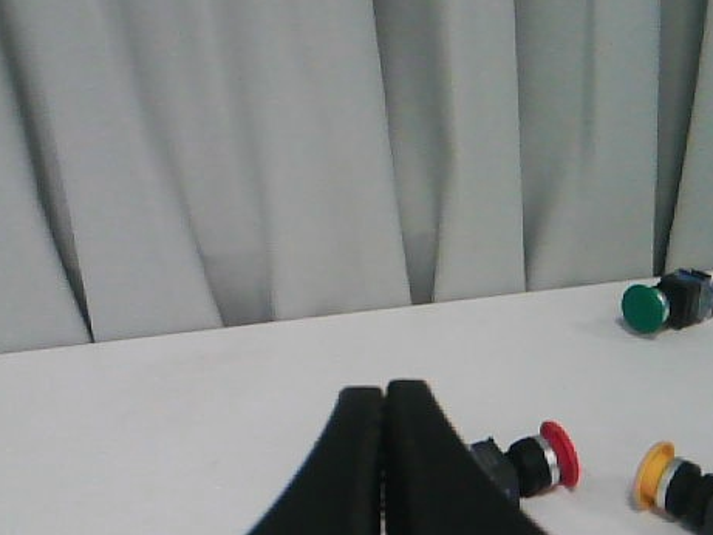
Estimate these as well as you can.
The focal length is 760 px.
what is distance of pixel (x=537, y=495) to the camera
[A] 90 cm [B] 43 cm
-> B
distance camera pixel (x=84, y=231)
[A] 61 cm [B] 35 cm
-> A
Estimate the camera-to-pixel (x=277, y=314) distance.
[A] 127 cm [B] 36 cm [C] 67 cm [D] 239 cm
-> C
